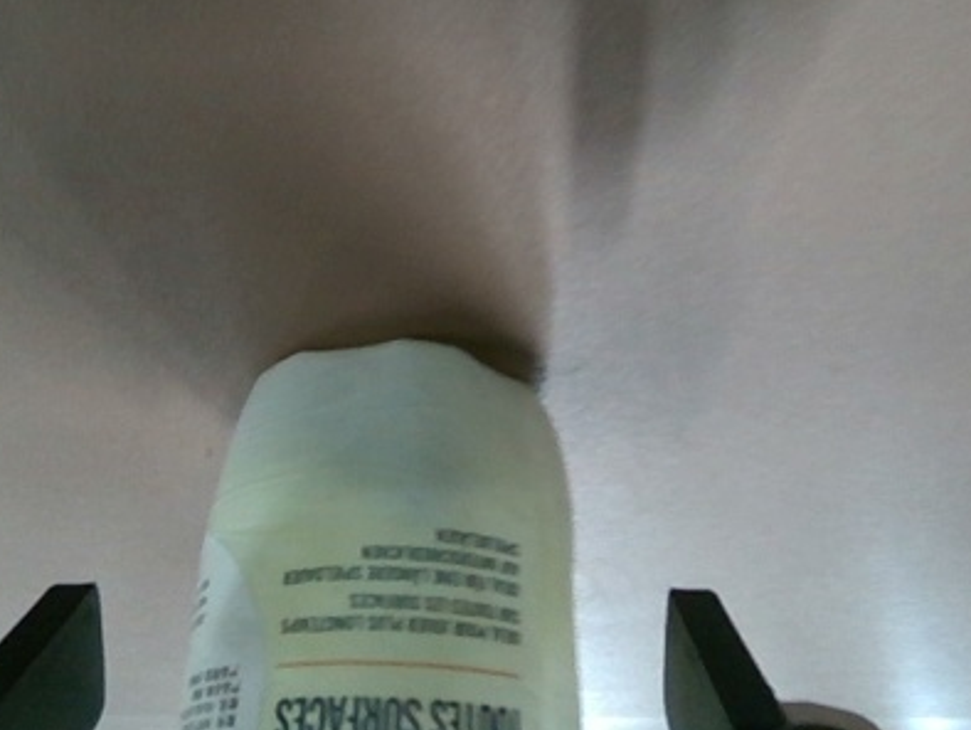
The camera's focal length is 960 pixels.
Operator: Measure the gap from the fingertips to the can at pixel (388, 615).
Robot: About 2.0cm.
